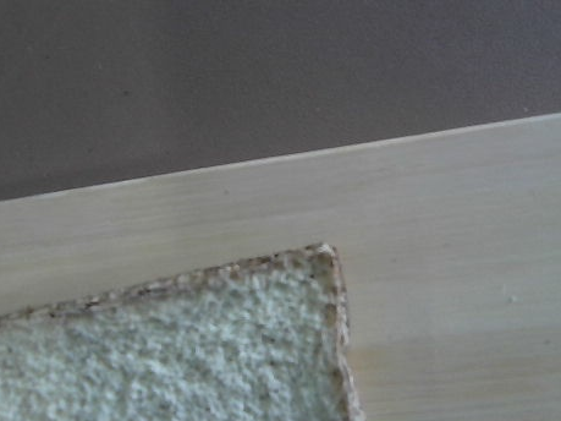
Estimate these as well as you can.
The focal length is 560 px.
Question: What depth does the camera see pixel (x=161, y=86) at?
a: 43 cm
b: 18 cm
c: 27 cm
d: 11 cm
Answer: b: 18 cm

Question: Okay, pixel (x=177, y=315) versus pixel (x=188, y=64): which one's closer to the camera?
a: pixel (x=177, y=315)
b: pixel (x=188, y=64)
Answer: a: pixel (x=177, y=315)

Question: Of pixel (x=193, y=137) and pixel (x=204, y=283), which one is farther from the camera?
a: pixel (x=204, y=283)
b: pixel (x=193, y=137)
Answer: b: pixel (x=193, y=137)

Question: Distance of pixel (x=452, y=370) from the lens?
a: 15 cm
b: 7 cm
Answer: a: 15 cm

